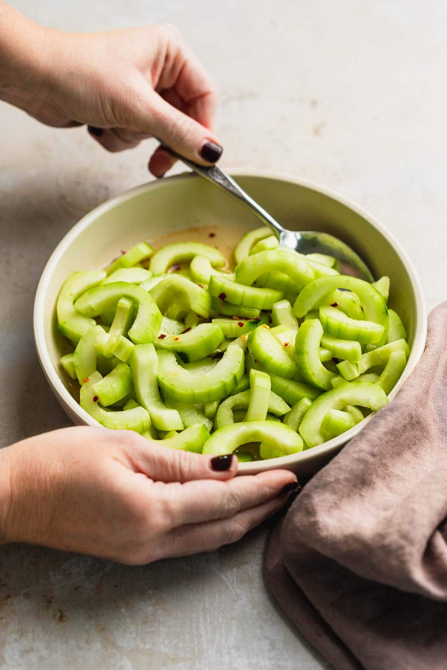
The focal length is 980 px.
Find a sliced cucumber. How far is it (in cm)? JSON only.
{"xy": [253, 435], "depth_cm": 49.5}
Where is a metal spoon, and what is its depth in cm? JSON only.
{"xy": [281, 232], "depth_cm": 58.8}
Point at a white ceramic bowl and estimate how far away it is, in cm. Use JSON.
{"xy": [229, 227], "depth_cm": 62.2}
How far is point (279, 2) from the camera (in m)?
0.77
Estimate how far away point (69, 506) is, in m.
0.47
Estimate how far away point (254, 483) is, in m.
0.47
